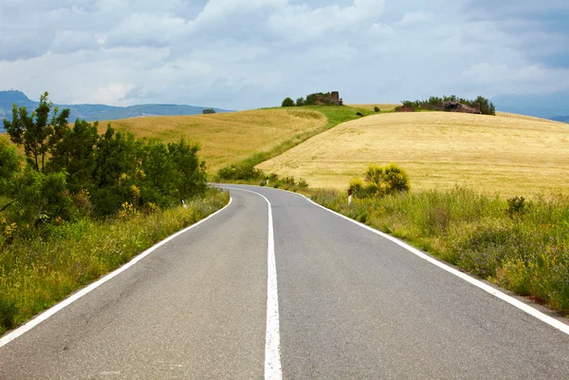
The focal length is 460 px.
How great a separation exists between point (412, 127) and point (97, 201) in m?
66.5

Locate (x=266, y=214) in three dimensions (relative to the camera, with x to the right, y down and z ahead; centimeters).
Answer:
(-85, 111, 2105)

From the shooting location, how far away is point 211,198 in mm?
28984

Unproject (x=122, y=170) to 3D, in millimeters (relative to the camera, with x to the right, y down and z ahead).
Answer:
(-5798, -697, 16453)

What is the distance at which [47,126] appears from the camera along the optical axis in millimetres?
13102

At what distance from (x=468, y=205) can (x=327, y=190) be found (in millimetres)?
20877

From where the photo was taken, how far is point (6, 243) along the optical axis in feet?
33.8

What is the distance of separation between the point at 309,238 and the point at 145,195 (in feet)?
31.0

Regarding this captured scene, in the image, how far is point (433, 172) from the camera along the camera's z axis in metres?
43.8

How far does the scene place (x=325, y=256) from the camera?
9375 mm

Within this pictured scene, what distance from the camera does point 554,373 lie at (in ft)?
12.0

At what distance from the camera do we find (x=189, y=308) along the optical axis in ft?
18.5

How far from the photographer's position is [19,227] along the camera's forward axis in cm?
1050

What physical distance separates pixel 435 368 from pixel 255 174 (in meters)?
58.1

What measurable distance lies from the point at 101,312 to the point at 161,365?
2.03 meters

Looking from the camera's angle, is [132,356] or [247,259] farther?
[247,259]

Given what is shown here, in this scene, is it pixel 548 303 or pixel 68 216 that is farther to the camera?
pixel 68 216

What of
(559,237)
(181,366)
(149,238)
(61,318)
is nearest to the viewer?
(181,366)

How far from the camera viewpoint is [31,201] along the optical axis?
415 inches

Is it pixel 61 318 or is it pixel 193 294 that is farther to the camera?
pixel 193 294

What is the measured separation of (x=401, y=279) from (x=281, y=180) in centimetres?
4511

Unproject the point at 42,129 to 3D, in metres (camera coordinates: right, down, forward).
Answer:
(-6.89, -1.71, 13.04)

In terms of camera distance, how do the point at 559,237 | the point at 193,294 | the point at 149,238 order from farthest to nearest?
1. the point at 149,238
2. the point at 559,237
3. the point at 193,294
